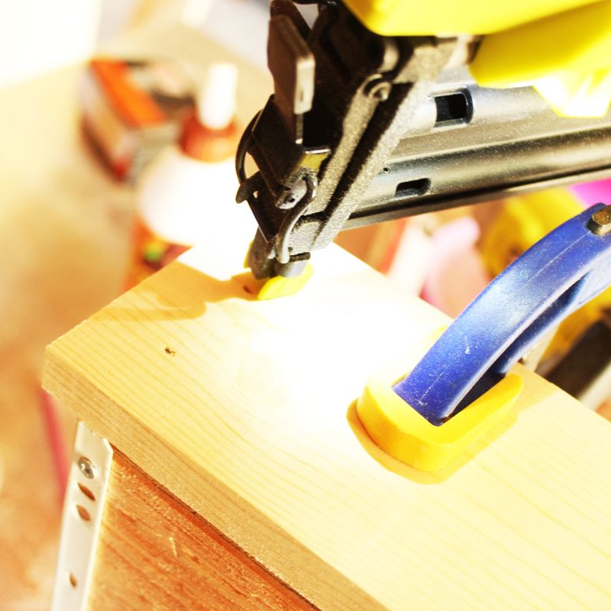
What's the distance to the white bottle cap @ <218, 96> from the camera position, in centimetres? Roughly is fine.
70
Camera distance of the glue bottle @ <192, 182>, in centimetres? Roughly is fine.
70
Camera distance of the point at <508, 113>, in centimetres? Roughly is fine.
48
